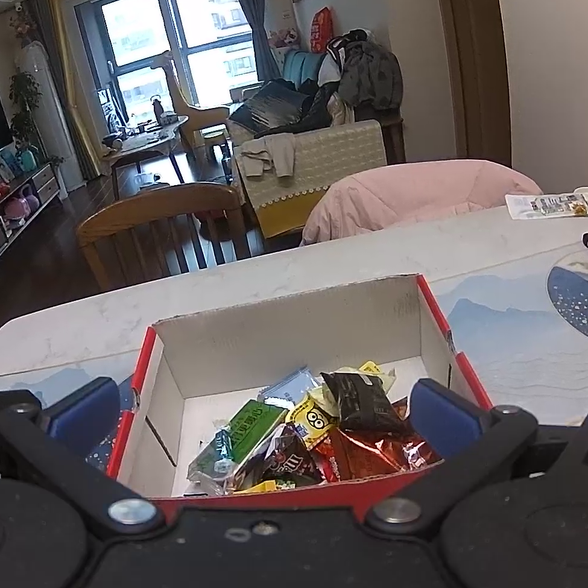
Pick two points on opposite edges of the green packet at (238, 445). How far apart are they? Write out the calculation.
True span ≈ 3.3 cm
Edge pixels: (220, 430), (250, 455)
Span in pixels = √((250 - 220)² + (455 - 430)²) = 39 px
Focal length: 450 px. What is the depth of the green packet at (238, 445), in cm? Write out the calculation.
Distance from the camera = focal length · true span / span in pixels = 450 · 3.3 / 39 = 38.1 cm
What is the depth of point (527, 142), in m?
1.065
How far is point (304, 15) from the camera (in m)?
3.629
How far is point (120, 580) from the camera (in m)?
0.043
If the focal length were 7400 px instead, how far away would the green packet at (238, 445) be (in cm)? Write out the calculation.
Distance from the camera = focal length · true span / span in pixels = 7400 · 3.3 / 39 = 626.2 cm
